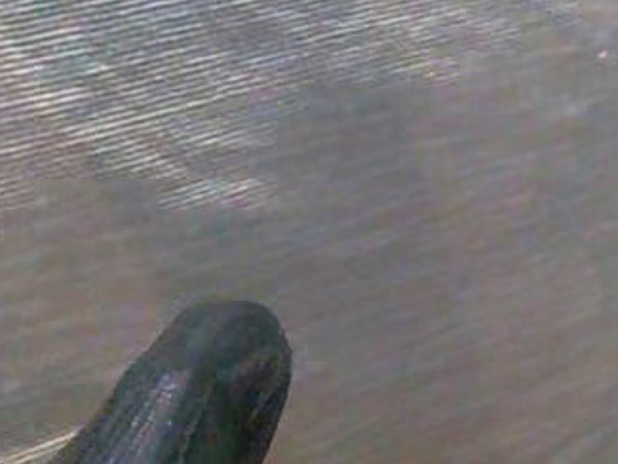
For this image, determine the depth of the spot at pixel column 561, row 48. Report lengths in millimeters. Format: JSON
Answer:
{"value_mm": 221}
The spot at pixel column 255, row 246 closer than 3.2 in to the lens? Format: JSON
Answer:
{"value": false}
